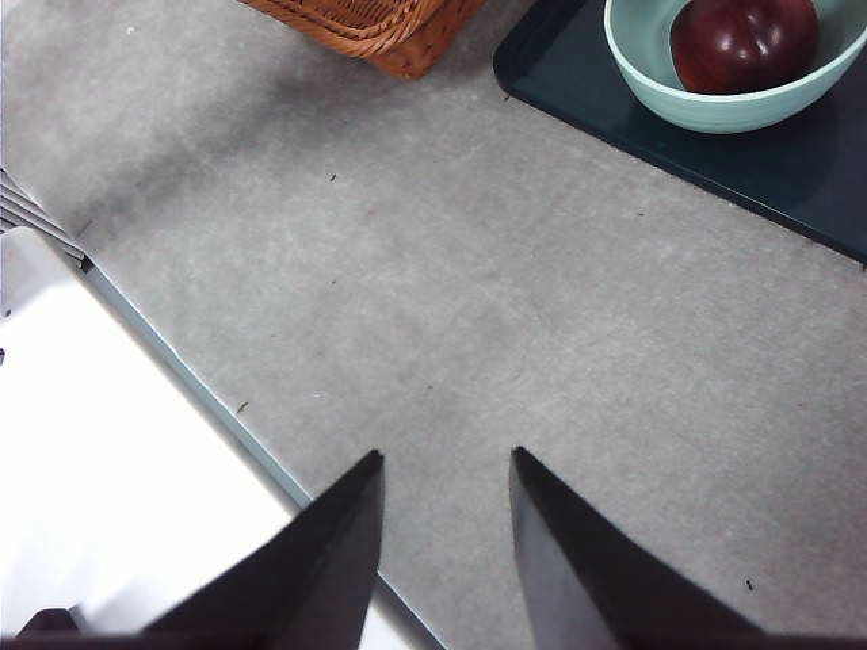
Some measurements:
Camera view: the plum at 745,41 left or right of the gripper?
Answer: Right.
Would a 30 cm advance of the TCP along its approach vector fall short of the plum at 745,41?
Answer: Nope.
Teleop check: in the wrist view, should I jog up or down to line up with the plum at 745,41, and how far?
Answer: Up: 9.1 cm.
